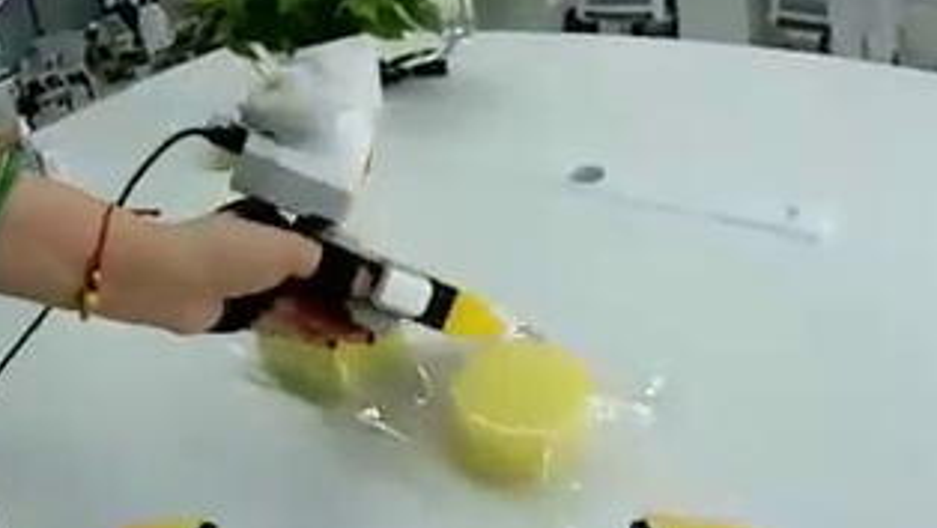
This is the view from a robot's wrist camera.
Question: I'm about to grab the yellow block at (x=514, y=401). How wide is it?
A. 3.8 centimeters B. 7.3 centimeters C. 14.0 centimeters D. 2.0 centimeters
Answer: B

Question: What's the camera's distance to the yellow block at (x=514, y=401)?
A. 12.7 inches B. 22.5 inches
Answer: A

